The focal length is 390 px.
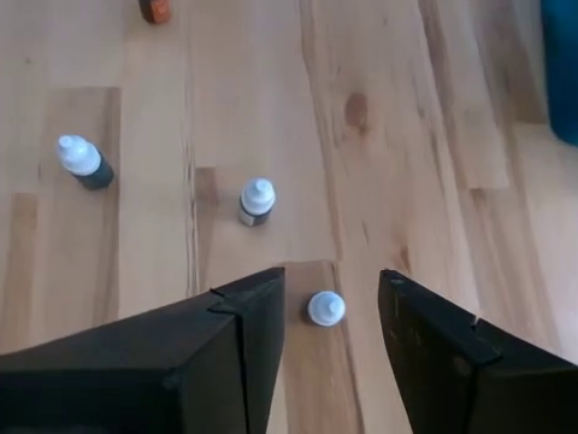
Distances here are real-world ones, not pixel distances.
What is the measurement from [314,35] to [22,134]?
7.98 inches

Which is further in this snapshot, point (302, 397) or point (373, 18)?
point (373, 18)

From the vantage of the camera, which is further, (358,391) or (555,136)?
(555,136)

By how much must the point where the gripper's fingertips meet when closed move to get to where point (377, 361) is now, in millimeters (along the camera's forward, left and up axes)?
(122, -39, -67)

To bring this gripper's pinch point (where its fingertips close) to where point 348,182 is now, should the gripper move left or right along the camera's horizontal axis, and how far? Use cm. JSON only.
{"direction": "right", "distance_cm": 2.6}

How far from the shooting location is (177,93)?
0.845 ft

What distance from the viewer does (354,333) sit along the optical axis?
233mm

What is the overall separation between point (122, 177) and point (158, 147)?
2.9 centimetres

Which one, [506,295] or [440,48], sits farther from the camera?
[440,48]

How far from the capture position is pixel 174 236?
0.233 metres

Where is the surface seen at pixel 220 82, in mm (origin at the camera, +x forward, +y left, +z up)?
(264, 46, 90)

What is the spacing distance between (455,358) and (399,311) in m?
0.024

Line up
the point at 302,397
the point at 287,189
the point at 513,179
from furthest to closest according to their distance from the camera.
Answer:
1. the point at 513,179
2. the point at 287,189
3. the point at 302,397

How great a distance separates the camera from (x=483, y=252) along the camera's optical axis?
0.259m

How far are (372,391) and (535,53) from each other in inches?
11.56

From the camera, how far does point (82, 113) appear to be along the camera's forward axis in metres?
0.245

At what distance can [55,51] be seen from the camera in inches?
9.95

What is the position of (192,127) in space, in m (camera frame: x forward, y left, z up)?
(0.253, 0.062, 0.057)

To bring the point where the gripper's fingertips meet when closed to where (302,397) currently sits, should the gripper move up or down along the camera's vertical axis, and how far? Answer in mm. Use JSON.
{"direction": "down", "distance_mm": 83}

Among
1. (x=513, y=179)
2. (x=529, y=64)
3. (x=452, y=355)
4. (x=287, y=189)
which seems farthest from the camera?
(x=529, y=64)

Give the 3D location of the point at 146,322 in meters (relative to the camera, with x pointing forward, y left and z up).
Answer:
(0.062, 0.023, -0.017)

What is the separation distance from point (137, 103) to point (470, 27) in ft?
0.859

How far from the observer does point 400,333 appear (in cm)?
8.7

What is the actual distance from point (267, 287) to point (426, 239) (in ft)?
0.625

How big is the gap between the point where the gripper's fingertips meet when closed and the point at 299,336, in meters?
0.130

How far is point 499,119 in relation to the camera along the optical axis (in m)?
0.290

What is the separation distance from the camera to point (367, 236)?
0.251 m
